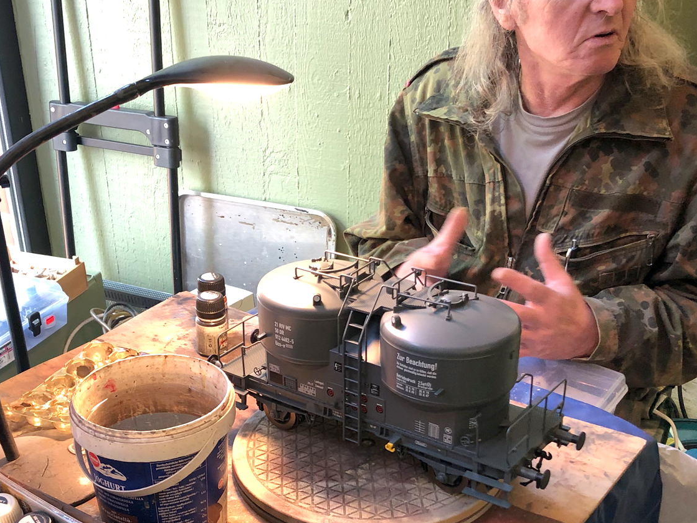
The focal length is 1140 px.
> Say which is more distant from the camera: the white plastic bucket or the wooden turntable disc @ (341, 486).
The wooden turntable disc
